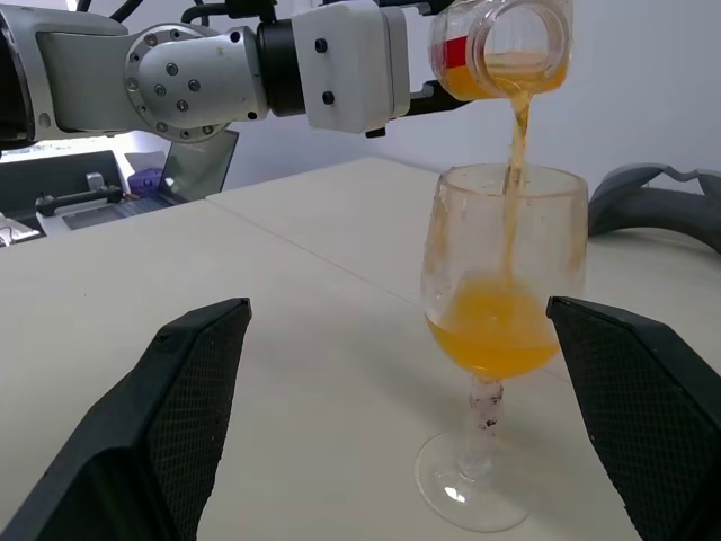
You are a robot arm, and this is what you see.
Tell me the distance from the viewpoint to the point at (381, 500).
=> The range from the camera to the point at (381, 500) is 9.7 in.
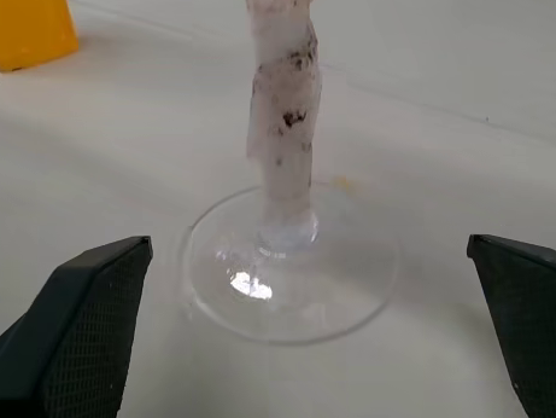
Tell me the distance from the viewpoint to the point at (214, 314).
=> The range from the camera to the point at (214, 314) is 5.2 in.
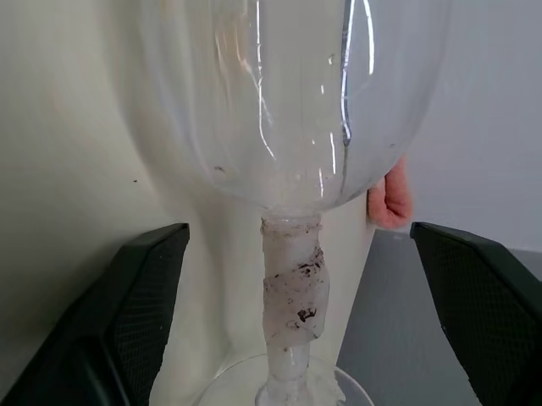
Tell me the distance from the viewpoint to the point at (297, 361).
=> The range from the camera to the point at (297, 361) is 4.4 in.
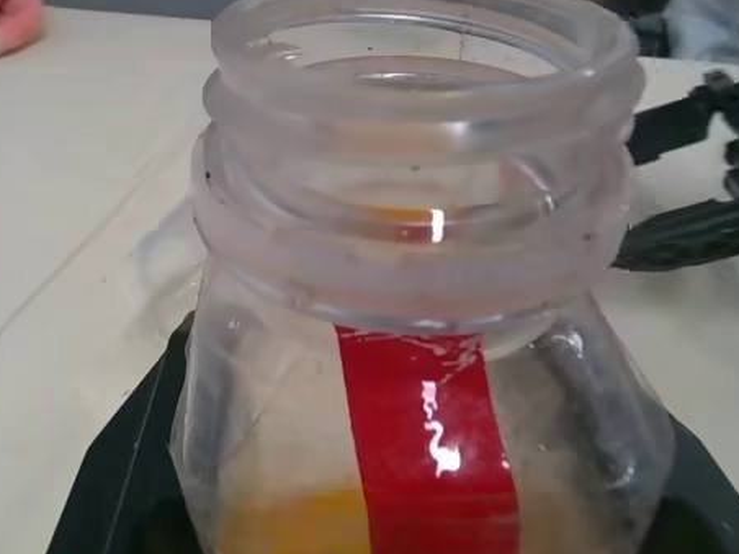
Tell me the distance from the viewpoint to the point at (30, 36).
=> The range from the camera to the point at (30, 36) is 22.0 in.
